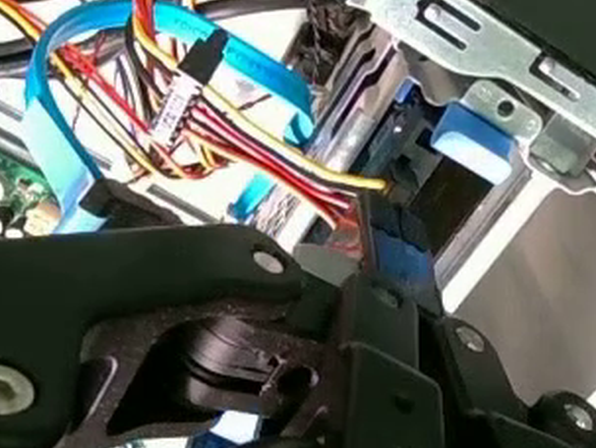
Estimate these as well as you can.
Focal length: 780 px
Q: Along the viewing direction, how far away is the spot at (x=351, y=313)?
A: approx. 110 mm
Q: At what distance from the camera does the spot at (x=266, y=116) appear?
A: approx. 309 mm
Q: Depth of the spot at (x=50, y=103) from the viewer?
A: approx. 138 mm
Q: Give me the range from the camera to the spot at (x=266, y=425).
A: approx. 113 mm
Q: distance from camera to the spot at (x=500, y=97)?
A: approx. 155 mm
